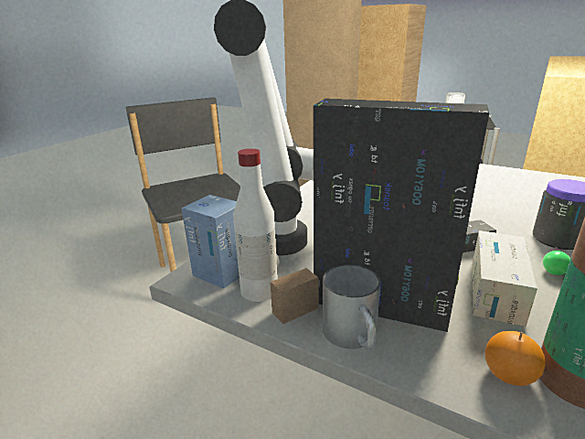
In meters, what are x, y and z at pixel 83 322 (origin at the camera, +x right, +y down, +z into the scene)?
(-0.928, 0.457, 1.763)

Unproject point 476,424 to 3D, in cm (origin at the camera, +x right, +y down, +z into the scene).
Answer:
(19.7, 21.9, 42.3)

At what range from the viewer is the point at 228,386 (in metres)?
1.430

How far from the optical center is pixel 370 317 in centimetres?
47.1

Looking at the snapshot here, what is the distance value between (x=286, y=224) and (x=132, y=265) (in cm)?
170.2

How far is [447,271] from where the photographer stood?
0.506 meters

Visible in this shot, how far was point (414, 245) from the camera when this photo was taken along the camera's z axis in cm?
50.8

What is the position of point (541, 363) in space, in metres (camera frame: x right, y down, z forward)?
(0.276, 0.159, 0.439)

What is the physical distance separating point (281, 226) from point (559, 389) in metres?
0.464

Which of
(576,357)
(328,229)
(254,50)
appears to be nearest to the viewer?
(576,357)

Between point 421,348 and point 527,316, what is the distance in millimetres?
159

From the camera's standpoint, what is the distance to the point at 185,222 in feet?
2.089

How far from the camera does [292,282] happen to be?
56.3 centimetres

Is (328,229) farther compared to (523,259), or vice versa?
(523,259)

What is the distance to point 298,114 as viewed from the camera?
218.7 centimetres

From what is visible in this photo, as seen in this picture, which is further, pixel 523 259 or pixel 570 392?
pixel 523 259

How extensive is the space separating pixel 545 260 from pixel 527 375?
29.1cm

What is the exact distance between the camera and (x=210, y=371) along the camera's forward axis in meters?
1.492

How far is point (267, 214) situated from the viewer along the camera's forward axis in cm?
56.3

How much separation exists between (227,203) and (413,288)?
31.1 centimetres

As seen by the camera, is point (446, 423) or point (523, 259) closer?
point (446, 423)

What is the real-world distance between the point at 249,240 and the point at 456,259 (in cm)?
27.8

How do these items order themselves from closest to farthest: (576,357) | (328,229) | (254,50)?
(576,357)
(328,229)
(254,50)
